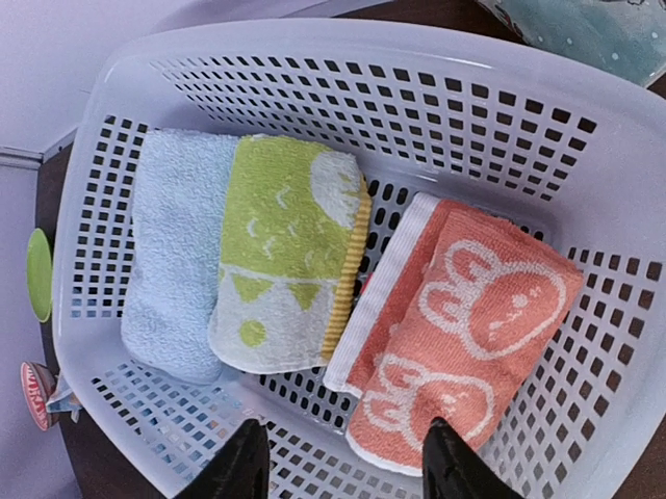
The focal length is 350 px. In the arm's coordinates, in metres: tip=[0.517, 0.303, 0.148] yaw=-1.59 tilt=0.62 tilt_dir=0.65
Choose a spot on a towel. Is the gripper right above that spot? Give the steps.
Towel: at (297, 217)
Going straight down, the gripper lands at: (401, 376)
Error right in the picture ~ -0.055 m
Error up in the picture ~ 0.076 m
Picture right, in the arm's axes = (cos(yaw), sin(yaw)) = (cos(-1.59), sin(-1.59)) = (-0.019, -1.000)
Picture up, in the arm's axes = (-sin(yaw), cos(yaw)) = (1.000, -0.019)
Move = error right * picture right + error up * picture up = -0.055 * (-0.019, -1.000) + 0.076 * (1.000, -0.019) = (0.077, 0.054) m
Target = tip + move = (0.517, 0.303) + (0.077, 0.054) = (0.594, 0.357) m
Length of the move = sqrt(0.077**2 + 0.054**2) = 0.094 m
Lined up (within 0.02 m)? 0.094 >= 0.02, so no
